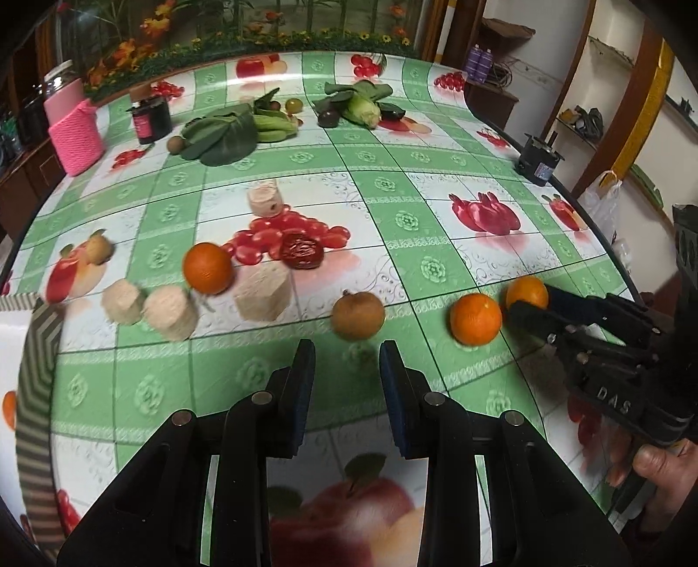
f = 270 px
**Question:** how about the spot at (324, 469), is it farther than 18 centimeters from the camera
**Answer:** no

